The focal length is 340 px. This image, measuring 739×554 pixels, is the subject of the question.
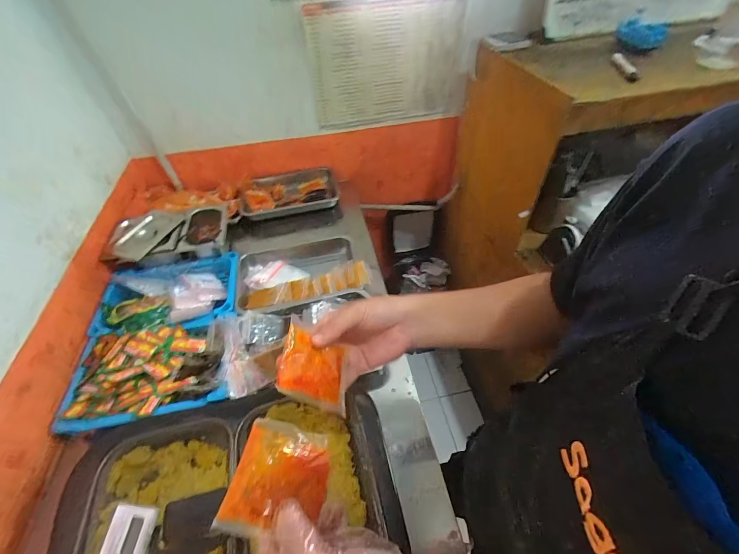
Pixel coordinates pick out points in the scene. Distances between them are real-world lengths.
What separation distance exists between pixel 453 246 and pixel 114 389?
1191mm

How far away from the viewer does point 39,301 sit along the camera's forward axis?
62.4cm

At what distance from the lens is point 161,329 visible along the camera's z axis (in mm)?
721

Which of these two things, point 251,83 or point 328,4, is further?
point 251,83

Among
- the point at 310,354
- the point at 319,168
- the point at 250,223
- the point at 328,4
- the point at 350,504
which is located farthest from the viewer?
the point at 319,168

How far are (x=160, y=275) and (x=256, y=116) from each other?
79.0 cm

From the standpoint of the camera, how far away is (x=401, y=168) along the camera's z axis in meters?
1.175

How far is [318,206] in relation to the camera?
1.014 m

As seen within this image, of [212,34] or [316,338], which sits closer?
[316,338]

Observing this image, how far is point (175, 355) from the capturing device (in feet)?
2.256

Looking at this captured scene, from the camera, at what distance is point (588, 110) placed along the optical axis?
0.637 metres

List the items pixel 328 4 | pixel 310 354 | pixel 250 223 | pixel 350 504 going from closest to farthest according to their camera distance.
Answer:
pixel 310 354, pixel 350 504, pixel 328 4, pixel 250 223

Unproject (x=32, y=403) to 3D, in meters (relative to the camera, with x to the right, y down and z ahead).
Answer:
(-0.582, 0.218, 0.579)

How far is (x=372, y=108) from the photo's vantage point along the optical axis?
103.2cm

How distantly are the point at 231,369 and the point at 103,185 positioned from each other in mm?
642

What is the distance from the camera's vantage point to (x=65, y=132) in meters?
0.787

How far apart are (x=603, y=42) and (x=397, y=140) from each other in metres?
0.596

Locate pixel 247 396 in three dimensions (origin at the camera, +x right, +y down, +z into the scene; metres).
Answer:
(-0.223, 0.217, 0.611)

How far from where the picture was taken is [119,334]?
0.699m

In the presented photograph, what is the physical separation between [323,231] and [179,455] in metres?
0.713

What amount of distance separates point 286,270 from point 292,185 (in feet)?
1.400

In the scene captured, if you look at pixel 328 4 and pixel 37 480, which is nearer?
pixel 37 480

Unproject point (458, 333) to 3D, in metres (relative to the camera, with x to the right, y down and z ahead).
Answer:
(0.105, 0.067, 0.399)
